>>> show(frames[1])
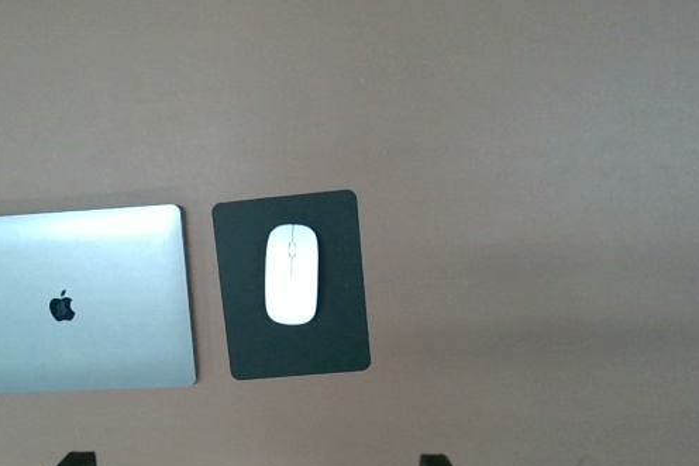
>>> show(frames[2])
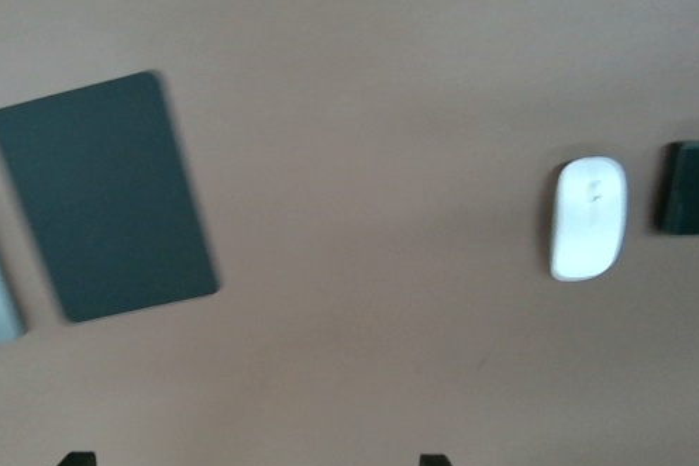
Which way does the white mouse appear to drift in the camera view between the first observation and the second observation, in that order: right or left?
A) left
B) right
B) right
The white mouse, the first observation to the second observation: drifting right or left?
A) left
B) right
B) right
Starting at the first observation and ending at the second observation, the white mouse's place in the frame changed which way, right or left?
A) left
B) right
B) right
